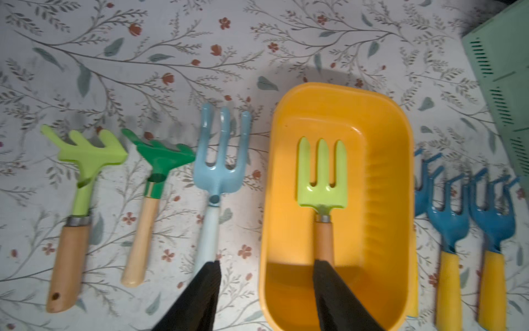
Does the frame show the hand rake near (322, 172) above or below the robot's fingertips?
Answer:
Above
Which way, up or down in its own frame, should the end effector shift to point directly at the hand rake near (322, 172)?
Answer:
Down
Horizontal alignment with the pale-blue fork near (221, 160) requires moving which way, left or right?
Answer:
Left
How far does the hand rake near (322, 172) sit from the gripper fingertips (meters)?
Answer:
0.179 m
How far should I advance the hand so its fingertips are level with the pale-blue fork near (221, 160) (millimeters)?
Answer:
152 mm
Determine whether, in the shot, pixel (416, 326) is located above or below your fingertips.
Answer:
Below
